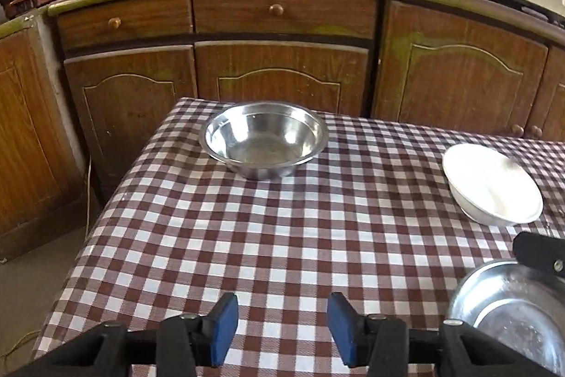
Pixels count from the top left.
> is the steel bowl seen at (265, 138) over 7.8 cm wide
Yes.
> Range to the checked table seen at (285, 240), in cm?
37.5
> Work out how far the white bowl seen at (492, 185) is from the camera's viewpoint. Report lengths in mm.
429
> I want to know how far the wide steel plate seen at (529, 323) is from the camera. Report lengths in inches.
11.4
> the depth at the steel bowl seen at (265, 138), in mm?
492
